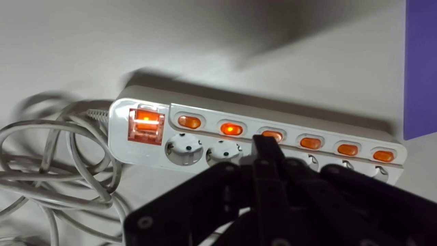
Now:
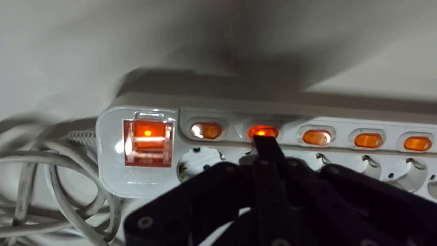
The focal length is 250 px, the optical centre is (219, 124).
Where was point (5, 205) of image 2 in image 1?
[33, 157]
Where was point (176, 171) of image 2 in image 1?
[164, 148]
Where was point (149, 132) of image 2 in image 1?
[147, 118]
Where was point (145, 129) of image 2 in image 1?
[144, 116]
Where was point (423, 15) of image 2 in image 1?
[369, 51]
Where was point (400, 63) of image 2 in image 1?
[348, 86]
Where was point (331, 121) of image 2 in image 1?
[283, 125]
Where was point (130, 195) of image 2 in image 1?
[129, 161]
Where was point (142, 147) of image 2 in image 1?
[141, 128]
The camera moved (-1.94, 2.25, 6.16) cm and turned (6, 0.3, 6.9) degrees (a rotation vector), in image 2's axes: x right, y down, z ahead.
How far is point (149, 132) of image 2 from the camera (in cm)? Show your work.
In image 1: (147, 118)
Lens distortion: small
Without the rotation = (147, 118) rotated by (-6, -0.3, -6.9) degrees = (147, 153)
Shift in y = 153 - 132 = 21 px
Pixels from centre = 153 - 124 = 29 px
Depth = (focal length * move down - pixels from centre * move ahead) / shift = (250 * 2.25 - 29 * 6.16) / 21 = (562.5 - 178.64) / 21 = 383.86 / 21 = 18.3 cm
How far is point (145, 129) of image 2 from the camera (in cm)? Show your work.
In image 1: (144, 116)
Lens distortion: small
Without the rotation = (144, 116) rotated by (-6, -0.3, -6.9) degrees = (143, 151)
Shift in y = 151 - 129 = 22 px
Pixels from centre = 151 - 124 = 27 px
Depth = (focal length * move down - pixels from centre * move ahead) / shift = (250 * 2.25 - 27 * 6.16) / 22 = (562.5 - 166.32) / 22 = 396.18 / 22 = 18.0 cm
